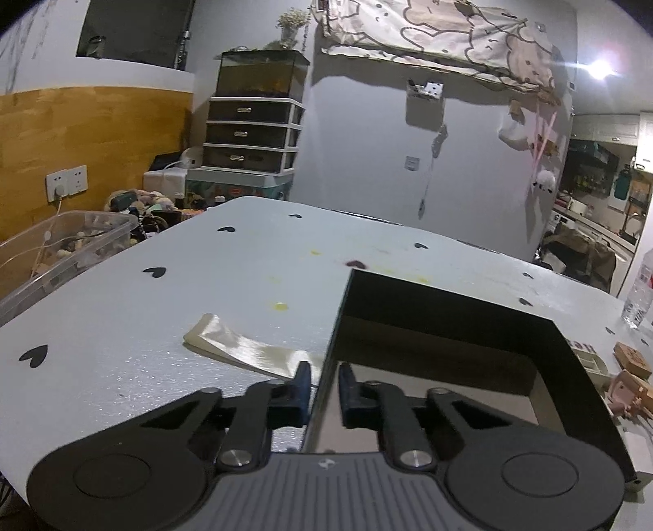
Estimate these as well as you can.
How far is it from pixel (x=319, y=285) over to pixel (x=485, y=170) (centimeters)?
Looks like 109.0 cm.
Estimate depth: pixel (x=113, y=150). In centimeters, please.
80.0 cm or so.
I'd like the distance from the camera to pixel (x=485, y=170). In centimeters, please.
I'd estimate 105.7 cm.
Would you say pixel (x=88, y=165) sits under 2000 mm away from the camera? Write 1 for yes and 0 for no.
1
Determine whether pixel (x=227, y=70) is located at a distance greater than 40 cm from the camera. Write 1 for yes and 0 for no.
1
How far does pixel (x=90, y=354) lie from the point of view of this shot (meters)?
Somewhere near 0.188 m.
